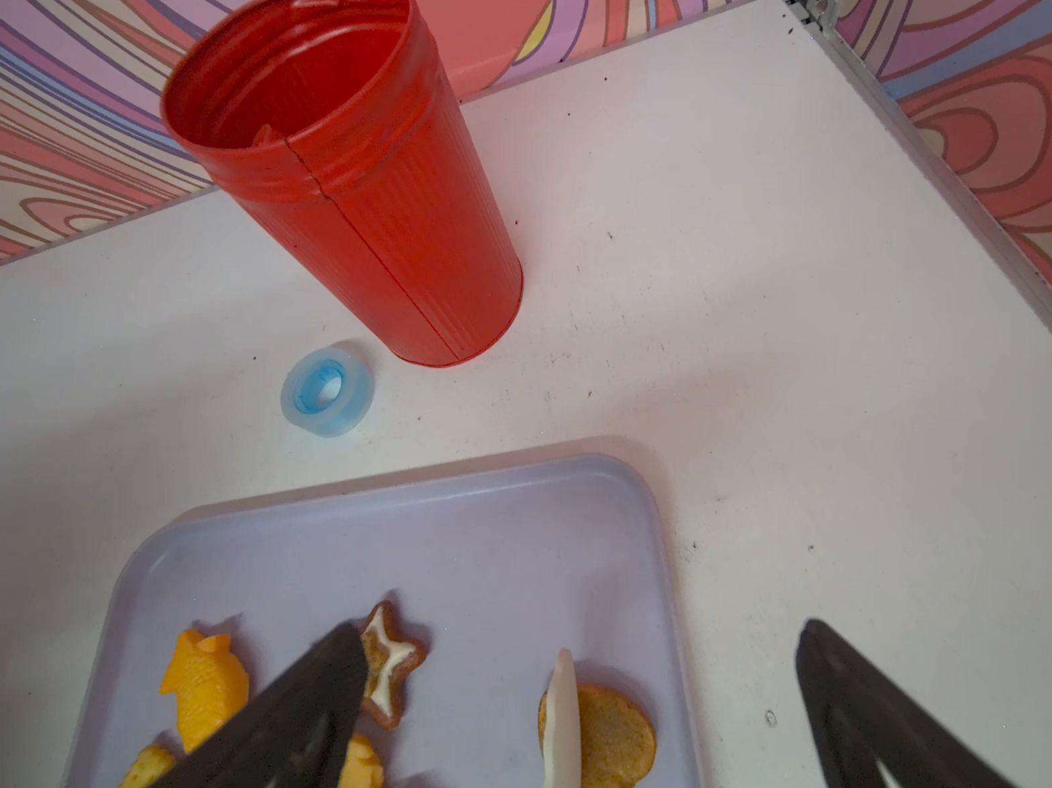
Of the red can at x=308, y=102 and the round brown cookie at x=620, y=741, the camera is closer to the round brown cookie.
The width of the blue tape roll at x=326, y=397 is 59mm.
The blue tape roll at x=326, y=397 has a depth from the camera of 299mm.
